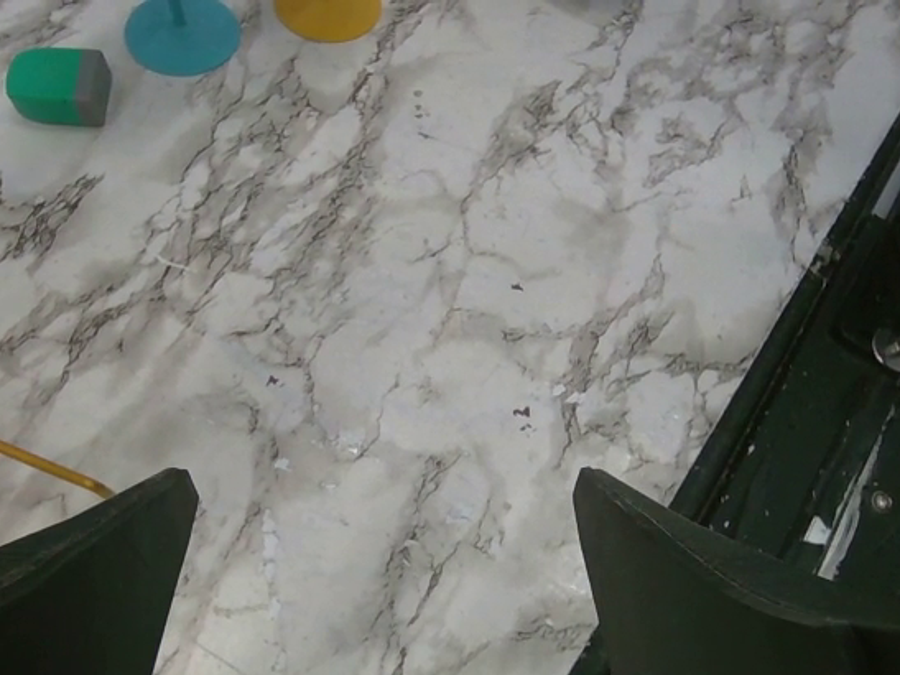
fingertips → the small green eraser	37 cm
